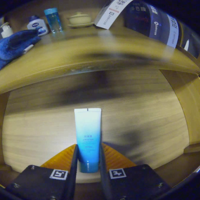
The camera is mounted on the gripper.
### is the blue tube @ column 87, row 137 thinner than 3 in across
Yep

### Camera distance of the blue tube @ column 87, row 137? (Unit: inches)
5.3

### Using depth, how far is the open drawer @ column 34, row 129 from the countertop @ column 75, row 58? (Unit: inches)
6.9

